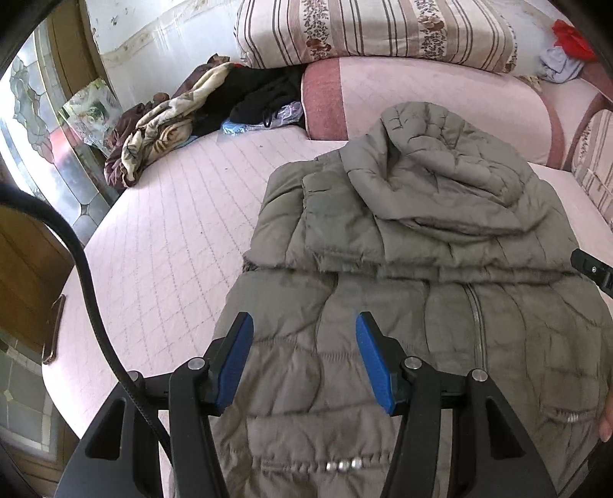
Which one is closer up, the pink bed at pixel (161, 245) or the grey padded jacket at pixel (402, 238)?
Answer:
The grey padded jacket.
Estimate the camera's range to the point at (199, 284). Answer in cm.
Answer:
~28.2 cm.
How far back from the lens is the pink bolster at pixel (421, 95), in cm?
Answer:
~40.4 cm.
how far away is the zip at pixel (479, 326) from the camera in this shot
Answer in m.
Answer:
~0.169 m.
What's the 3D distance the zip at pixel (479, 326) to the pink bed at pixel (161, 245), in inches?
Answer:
~17.8 in.
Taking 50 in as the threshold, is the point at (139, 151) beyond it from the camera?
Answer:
No.
